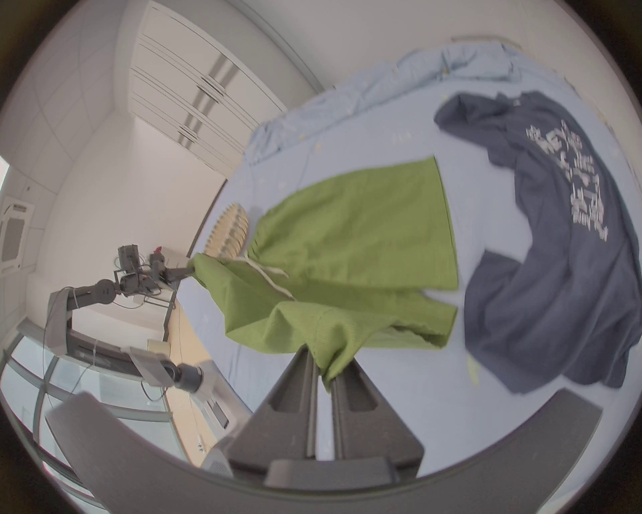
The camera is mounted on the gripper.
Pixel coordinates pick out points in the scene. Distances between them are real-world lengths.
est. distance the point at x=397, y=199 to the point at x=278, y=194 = 40.9 centimetres
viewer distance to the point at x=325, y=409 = 21.8 centimetres
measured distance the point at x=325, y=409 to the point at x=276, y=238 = 38.0 centimetres
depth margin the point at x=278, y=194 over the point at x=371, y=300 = 31.3 centimetres
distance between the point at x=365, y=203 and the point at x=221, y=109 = 166.6 centimetres
